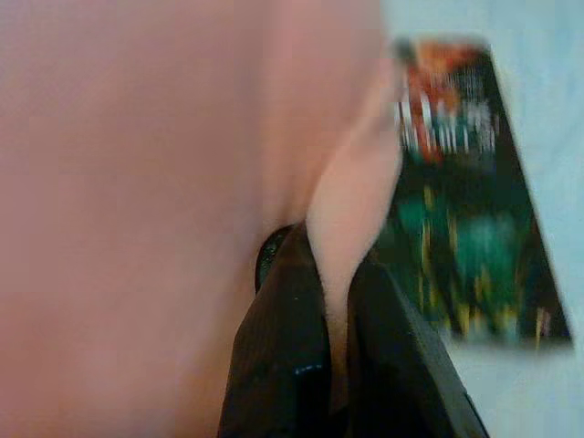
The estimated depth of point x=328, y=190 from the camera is 3.4 inches.
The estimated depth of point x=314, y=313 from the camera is 2.4 inches.
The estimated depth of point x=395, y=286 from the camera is 2.7 inches.
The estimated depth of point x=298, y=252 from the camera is 2.9 inches.
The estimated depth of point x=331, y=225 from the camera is 3.1 inches.
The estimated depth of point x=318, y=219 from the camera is 3.2 inches.
